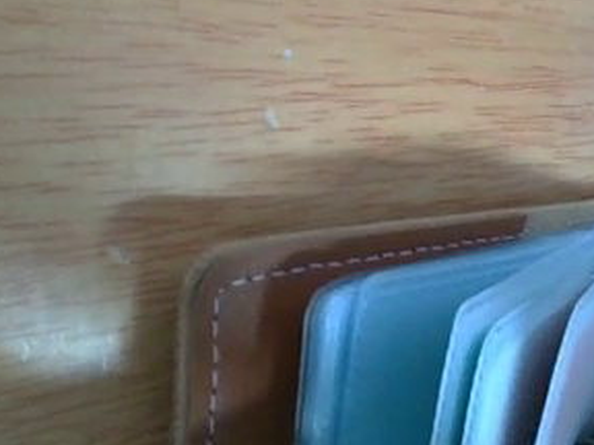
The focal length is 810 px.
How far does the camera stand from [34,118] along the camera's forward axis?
0.264 ft

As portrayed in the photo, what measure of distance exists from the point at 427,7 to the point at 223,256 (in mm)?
42

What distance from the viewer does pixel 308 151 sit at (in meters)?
0.100

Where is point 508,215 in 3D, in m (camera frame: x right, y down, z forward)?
(0.033, -0.001, 0.124)

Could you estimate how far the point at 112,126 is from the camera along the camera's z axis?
0.279 ft

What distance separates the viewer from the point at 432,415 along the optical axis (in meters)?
0.105

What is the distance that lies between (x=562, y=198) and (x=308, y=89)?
5.7 cm

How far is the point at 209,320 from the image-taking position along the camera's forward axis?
94 millimetres

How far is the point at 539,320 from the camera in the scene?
0.351 feet

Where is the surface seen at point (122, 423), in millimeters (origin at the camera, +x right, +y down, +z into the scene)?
(-20, 23, 94)

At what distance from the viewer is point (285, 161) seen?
0.322ft

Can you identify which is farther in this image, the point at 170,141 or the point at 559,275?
the point at 559,275

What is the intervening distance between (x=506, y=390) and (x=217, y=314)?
4.0 centimetres

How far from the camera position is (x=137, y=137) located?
0.284 ft

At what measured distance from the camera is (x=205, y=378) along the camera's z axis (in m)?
0.095

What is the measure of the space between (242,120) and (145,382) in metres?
0.032

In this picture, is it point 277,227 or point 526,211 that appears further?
point 526,211

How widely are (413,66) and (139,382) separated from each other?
52 millimetres

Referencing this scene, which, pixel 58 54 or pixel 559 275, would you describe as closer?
pixel 58 54

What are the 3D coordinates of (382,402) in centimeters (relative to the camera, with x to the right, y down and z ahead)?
(1.1, 2.3, 10.0)
